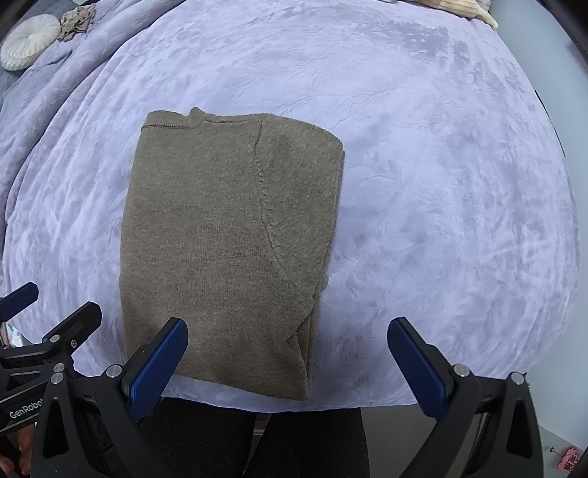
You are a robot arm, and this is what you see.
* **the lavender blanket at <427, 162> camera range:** 24.0 cm
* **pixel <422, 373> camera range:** 7.0 cm
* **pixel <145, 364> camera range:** 6.6 cm
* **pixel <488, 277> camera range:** 21.6 cm
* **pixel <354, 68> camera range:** 26.7 cm
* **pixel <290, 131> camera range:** 20.9 cm
